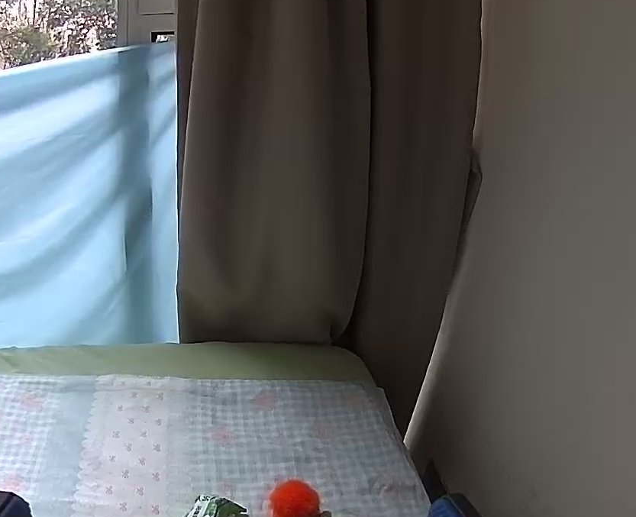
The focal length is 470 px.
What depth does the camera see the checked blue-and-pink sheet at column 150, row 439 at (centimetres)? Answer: About 69.1 cm.
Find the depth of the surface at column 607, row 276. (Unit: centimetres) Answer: About 55.7 cm.
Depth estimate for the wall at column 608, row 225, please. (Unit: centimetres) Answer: About 55.9 cm.
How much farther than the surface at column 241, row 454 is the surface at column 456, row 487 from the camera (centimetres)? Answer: About 16.2 cm.
